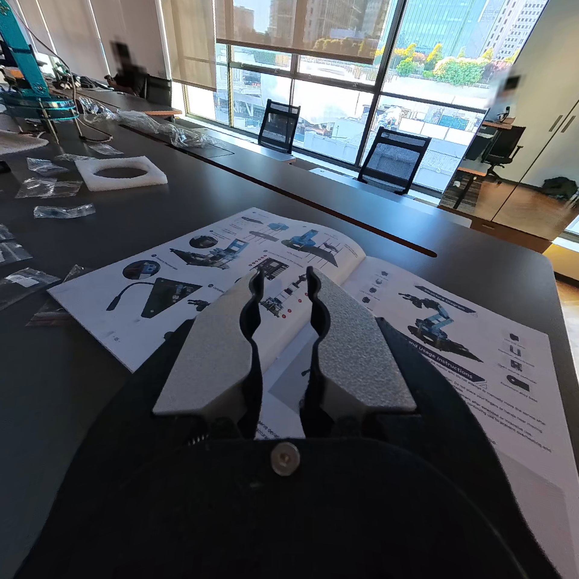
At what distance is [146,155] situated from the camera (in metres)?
0.538

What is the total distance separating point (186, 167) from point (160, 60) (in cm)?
547.6

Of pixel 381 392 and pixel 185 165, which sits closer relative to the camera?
pixel 381 392

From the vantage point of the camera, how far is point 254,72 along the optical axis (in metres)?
3.584

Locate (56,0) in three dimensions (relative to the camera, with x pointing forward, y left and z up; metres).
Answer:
(4.787, 4.597, 5.690)

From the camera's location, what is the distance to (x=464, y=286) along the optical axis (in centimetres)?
31.5

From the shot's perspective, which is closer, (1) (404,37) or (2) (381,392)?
(2) (381,392)

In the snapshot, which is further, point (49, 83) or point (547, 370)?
point (49, 83)

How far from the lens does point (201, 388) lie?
6.8 centimetres

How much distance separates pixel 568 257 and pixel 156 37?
6.346 m

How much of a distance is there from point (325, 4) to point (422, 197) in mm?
2421

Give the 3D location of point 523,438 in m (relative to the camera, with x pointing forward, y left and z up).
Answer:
(0.176, -0.169, -0.108)

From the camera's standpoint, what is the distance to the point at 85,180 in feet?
1.248

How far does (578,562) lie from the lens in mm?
130

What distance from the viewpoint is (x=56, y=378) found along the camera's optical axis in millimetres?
166

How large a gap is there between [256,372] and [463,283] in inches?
13.52

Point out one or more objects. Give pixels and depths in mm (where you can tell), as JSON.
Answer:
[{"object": "person", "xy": [127, 78]}, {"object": "open illustrated booklet", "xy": [175, 282], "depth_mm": 245}]

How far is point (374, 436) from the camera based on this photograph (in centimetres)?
6.2
